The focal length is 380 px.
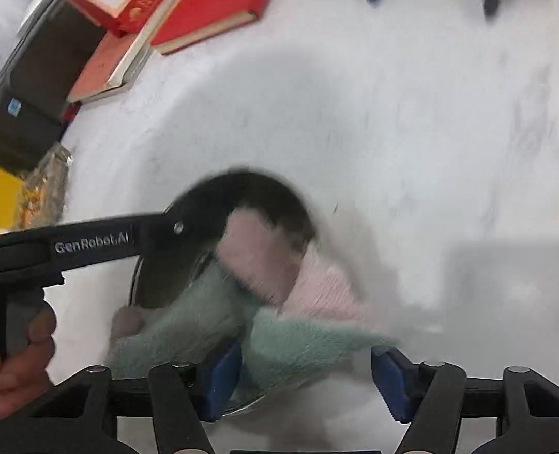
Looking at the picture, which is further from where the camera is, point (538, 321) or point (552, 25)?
point (552, 25)

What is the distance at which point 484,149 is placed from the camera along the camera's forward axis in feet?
0.607

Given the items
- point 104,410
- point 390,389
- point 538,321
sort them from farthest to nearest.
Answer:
point 538,321 > point 390,389 > point 104,410

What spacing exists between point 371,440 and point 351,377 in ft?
0.110

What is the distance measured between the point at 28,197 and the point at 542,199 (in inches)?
22.91

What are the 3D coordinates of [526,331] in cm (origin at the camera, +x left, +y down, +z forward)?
(-10.9, 4.5, 14.3)

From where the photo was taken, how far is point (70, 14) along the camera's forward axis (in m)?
0.523

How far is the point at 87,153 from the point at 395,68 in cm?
40.3

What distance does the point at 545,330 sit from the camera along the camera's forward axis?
0.138 m

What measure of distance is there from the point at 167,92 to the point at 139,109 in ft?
0.161

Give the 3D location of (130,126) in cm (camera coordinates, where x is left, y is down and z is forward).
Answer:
(17.1, -11.7, 41.7)

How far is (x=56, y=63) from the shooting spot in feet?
1.754

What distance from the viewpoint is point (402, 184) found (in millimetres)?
205

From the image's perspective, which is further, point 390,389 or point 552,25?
point 552,25

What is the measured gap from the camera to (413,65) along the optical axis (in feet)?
0.755

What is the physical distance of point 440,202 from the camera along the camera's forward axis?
18.9 centimetres

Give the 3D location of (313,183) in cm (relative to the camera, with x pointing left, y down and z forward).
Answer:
(-2.1, -2.7, 23.9)

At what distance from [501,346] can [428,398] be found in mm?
103

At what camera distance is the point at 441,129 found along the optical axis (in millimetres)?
203

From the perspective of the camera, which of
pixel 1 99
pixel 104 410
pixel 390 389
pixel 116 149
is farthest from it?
pixel 1 99

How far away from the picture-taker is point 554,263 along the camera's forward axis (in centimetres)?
14.6

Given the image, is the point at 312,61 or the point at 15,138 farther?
the point at 15,138
